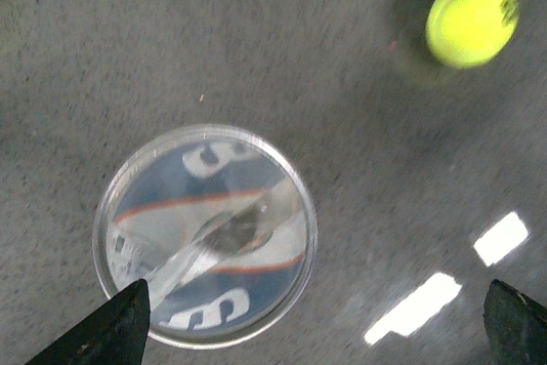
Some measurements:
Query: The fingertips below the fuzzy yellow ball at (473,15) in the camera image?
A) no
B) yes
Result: B
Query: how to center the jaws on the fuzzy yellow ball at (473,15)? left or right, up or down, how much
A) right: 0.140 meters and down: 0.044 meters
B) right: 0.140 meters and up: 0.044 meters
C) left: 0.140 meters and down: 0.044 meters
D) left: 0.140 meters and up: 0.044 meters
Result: B
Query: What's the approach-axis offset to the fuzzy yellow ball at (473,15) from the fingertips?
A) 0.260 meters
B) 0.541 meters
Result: A
